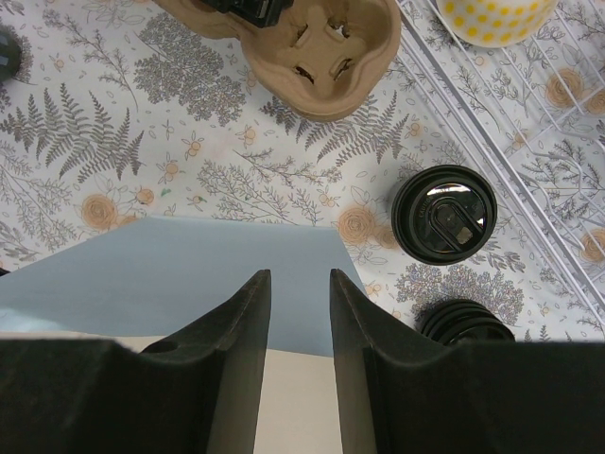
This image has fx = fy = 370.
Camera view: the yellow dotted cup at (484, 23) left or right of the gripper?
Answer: right
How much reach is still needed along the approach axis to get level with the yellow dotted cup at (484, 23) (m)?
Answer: 0.286
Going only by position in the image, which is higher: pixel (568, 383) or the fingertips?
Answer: The fingertips.
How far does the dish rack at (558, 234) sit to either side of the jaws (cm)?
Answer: right: 29.3
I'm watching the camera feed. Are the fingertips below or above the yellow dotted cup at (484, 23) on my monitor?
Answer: Below.
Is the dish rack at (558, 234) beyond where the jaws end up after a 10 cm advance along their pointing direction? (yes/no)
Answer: Yes.
